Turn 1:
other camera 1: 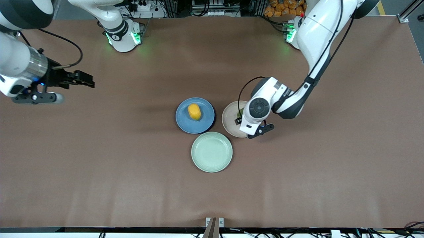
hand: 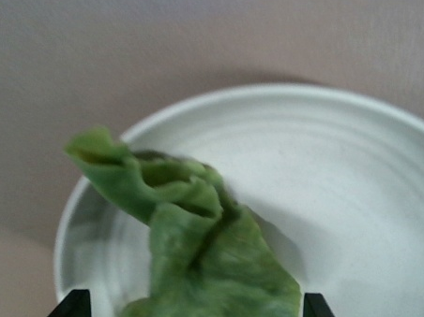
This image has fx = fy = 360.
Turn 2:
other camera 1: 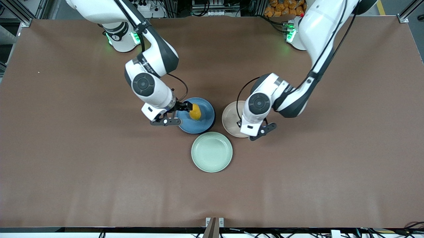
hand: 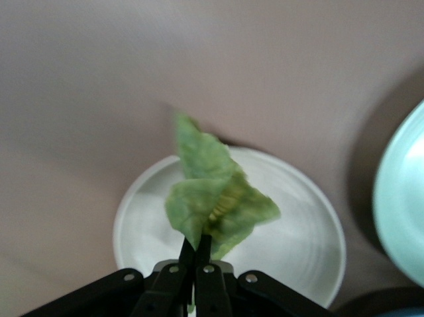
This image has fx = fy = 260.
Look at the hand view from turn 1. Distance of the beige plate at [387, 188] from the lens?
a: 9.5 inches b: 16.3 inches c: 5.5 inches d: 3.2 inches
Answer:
c
